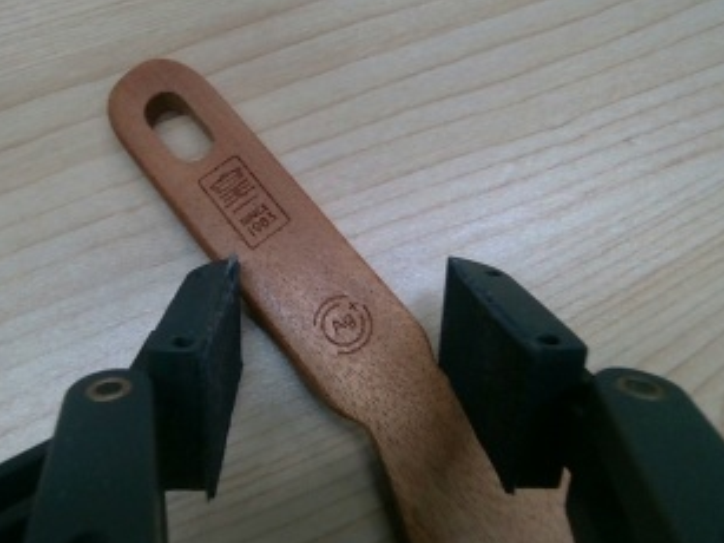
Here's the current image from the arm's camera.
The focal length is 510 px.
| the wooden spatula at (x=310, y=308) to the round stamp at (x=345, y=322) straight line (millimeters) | 8 |
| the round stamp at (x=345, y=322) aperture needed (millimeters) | 11 |
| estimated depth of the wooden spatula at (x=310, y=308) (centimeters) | 10.5 |
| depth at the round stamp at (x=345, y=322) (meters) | 0.104 |
